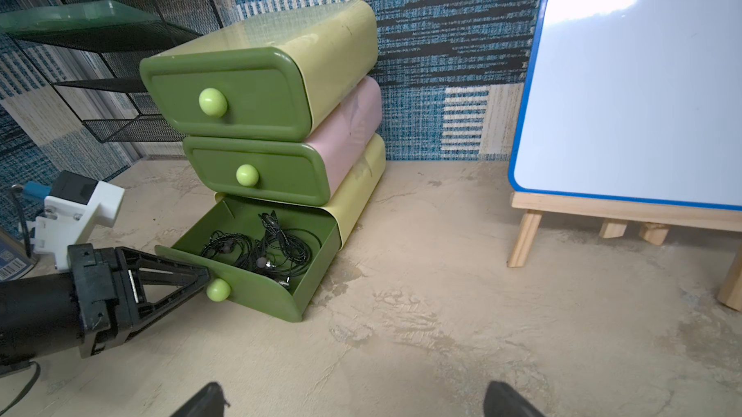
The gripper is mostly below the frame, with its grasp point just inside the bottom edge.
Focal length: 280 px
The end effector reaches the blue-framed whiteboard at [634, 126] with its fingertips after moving 23.7 cm right, 6.6 cm up and 19.2 cm forward.
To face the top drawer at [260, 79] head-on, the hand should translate 8.6 cm left and 10.0 cm up.
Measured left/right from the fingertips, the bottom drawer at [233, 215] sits 19.3 cm left.
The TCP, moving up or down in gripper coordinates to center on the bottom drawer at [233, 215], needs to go 6.8 cm down.
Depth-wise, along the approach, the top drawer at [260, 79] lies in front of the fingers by 21.5 cm.
